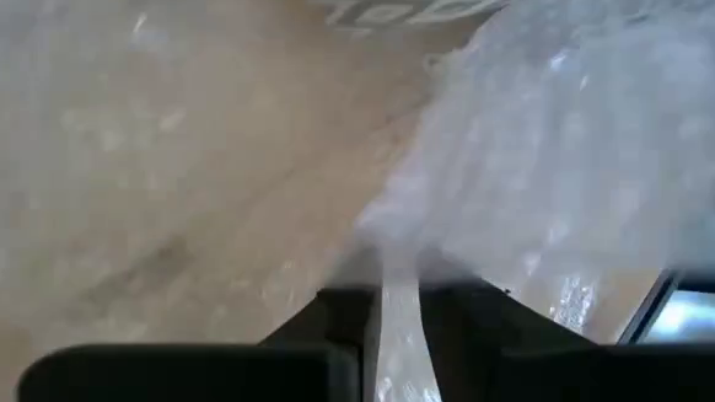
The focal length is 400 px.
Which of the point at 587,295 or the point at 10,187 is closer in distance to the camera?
the point at 10,187

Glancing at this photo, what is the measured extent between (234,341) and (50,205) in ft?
0.222

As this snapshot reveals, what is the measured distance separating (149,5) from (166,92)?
3.0 centimetres

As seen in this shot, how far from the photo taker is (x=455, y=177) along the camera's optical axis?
18.4cm

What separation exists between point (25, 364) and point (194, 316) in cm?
4.3

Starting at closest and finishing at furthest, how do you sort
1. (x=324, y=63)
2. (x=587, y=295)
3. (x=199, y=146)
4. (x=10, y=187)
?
(x=10, y=187) < (x=199, y=146) < (x=324, y=63) < (x=587, y=295)

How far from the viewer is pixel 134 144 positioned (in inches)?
4.95

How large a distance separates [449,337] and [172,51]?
0.408 feet

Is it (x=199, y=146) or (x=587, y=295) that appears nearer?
(x=199, y=146)

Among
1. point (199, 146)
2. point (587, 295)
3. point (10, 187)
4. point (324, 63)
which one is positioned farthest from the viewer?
point (587, 295)

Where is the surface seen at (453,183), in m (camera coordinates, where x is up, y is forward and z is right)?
(0.008, 0.184, 0.045)

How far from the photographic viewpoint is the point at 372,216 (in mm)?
166

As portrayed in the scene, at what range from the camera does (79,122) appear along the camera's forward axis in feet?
0.391

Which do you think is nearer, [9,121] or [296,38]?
[9,121]

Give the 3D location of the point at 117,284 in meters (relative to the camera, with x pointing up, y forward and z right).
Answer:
(-0.025, 0.120, -0.072)

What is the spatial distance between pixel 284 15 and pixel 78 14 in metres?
0.068

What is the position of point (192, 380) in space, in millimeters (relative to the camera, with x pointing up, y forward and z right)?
(-16, 35, -15)

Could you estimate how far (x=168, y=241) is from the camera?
128mm

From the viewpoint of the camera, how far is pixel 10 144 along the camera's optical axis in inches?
4.36

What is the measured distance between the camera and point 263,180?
144mm

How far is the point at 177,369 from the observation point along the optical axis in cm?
3.5

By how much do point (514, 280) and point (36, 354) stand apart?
0.644ft

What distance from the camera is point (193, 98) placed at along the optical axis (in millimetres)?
135
